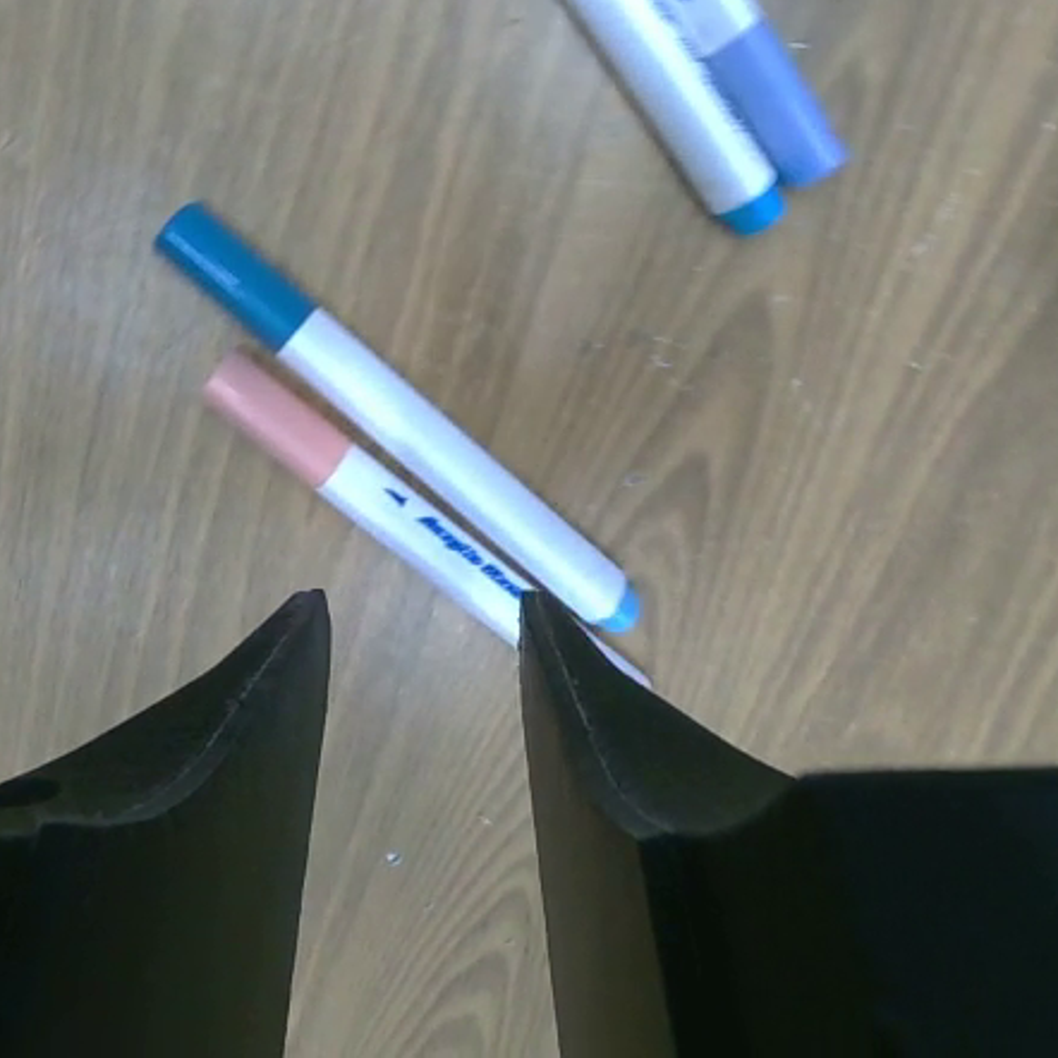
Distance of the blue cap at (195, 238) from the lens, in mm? Roughly 172 mm
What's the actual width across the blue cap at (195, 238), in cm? Roughly 1.2 cm
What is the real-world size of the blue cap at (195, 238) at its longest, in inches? Roughly 1.2 in
